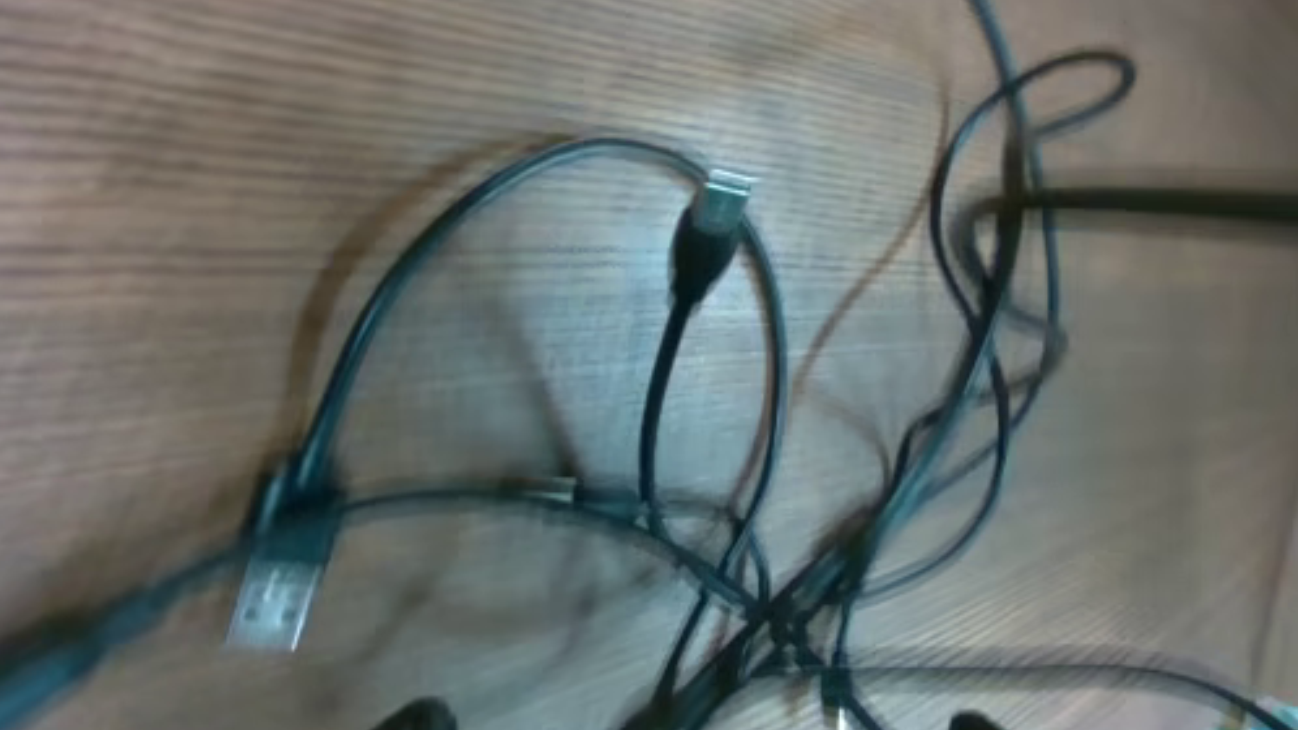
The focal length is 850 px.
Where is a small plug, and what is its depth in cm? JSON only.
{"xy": [712, 222], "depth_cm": 19.8}
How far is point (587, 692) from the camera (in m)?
0.205
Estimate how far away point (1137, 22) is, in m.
0.327
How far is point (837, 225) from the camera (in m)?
0.231
